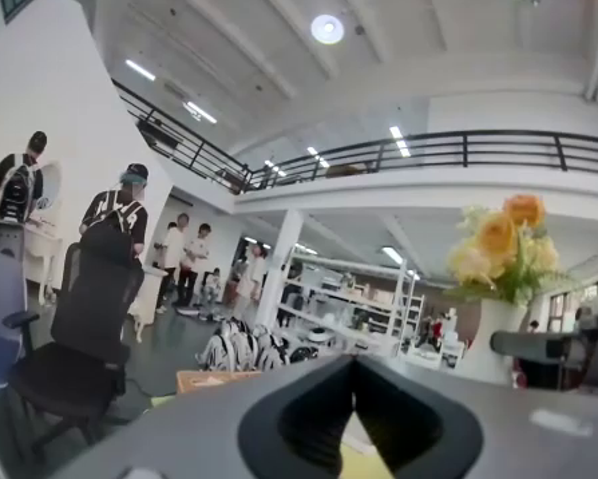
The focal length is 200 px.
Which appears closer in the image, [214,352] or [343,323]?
[214,352]

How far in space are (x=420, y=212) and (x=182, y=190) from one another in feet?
15.245

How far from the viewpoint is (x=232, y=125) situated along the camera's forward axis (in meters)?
7.246

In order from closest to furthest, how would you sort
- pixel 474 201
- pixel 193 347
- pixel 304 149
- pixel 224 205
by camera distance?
pixel 474 201, pixel 193 347, pixel 224 205, pixel 304 149

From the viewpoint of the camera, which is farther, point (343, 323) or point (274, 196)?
point (274, 196)

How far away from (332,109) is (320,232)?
3030 millimetres

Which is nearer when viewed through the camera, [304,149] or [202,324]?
[202,324]

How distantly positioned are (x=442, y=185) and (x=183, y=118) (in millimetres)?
9014

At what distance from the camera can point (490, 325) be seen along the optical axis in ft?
0.514

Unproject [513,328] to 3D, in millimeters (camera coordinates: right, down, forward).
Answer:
(245, 103, 138)

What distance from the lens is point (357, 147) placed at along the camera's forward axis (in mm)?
3408

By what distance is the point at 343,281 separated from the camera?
109.88 inches

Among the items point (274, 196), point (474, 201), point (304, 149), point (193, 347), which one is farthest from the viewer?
point (304, 149)

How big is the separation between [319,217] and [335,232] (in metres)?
0.885

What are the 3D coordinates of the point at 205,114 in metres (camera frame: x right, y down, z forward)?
(-3.478, -4.410, 6.677)

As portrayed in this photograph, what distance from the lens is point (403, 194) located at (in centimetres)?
230.6

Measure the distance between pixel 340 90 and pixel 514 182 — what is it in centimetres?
466.2

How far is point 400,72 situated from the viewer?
3454mm

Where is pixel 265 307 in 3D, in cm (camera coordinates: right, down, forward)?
(-58.5, 111.5, 332.2)

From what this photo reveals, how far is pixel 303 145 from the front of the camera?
733.9 cm

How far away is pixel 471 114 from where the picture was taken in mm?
2302

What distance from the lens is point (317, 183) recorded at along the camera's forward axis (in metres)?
3.302

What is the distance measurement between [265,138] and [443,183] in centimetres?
555.0
